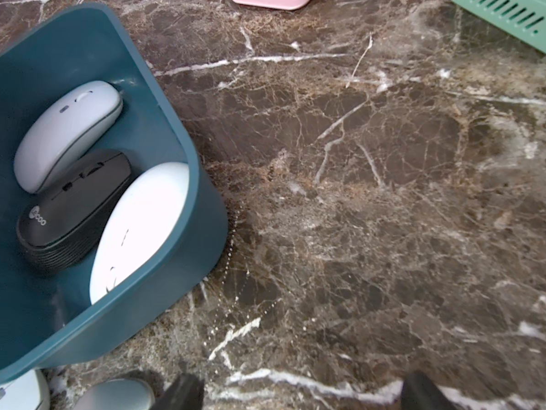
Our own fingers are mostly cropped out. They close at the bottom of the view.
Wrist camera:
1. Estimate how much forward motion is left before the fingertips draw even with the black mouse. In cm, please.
In the gripper's forward direction, the gap from the tips to the black mouse measures 13.3 centimetres.
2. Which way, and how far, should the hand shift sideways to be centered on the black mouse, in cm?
The left/right displacement of the black mouse relative to the tool tip is 15.8 centimetres to the left.
